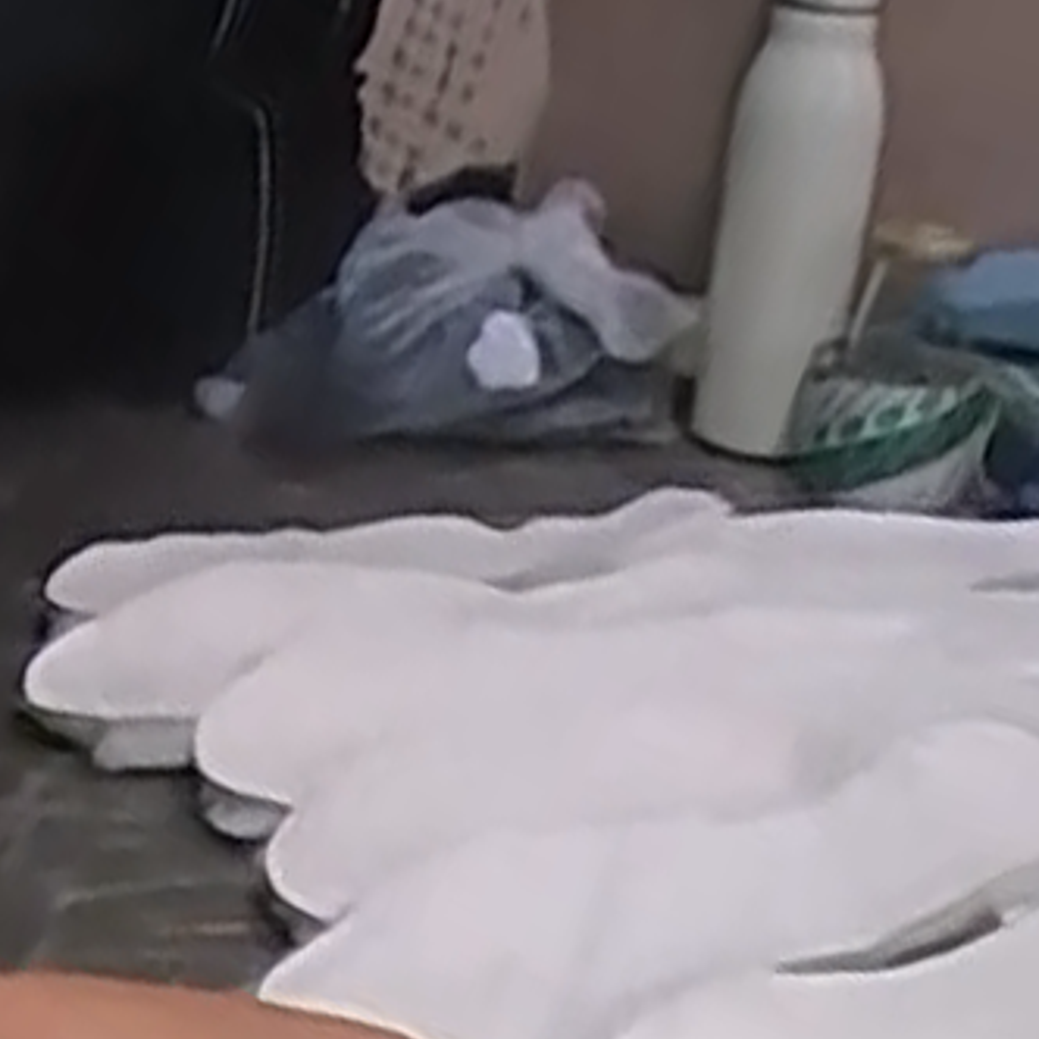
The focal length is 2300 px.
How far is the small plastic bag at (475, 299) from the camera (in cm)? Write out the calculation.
Edges: (198, 384), (666, 356)
Actual size ≈ 22.6 cm
Size in pixels = sqrt((666 - 198)^2 + (384 - 356)^2) = 469 px
Distance = focal length * actual size / size in pixels = 2300 * 22.6 / 469 = 110.8 cm
